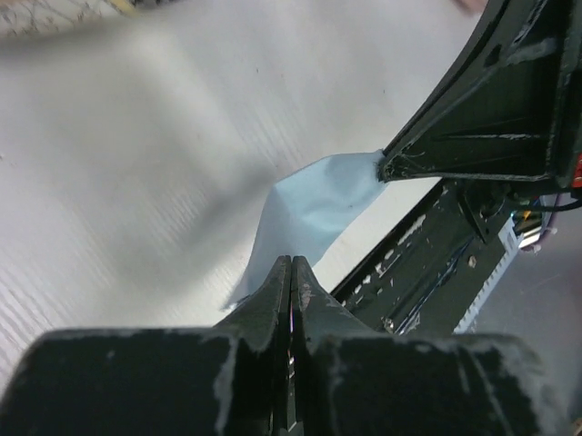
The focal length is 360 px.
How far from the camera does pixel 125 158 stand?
0.689 feet

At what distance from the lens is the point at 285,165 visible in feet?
0.88

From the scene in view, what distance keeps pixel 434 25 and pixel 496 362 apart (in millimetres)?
422

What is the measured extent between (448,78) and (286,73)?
0.14 metres

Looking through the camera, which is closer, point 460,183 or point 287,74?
point 287,74

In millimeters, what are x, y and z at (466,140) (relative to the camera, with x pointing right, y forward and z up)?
(84, 175, 38)

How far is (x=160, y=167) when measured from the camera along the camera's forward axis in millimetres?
220

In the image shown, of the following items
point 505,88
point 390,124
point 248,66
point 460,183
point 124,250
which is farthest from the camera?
point 460,183

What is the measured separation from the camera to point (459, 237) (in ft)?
1.20

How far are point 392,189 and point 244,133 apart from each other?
0.487ft

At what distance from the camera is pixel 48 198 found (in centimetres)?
18.9

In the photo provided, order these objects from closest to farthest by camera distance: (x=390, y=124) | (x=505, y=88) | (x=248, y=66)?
(x=505, y=88) → (x=248, y=66) → (x=390, y=124)

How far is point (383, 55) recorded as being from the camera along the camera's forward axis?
12.95 inches

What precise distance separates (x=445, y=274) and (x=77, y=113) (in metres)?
0.33

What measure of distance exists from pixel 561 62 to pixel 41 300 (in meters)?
0.26

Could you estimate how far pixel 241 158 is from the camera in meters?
0.25

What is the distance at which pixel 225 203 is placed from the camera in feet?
0.79

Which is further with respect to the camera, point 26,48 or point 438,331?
point 438,331

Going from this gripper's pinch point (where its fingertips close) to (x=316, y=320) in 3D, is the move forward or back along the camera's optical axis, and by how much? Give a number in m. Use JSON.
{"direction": "back", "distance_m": 0.068}

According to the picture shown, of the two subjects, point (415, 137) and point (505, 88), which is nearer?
point (505, 88)

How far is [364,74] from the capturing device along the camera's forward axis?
31.5 centimetres

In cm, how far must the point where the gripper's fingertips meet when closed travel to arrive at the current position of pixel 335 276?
14.2

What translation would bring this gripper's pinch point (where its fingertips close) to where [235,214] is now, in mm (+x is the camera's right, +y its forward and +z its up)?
(-39, 95, 21)

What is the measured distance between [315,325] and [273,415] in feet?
0.07

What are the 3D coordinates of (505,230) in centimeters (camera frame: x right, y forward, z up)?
(24.2, 40.9, -1.5)

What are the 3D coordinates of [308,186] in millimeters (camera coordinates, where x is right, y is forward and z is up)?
(7, 195, 17)

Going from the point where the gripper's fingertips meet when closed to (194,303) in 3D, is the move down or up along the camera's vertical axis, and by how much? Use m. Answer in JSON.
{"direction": "down", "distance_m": 0.036}
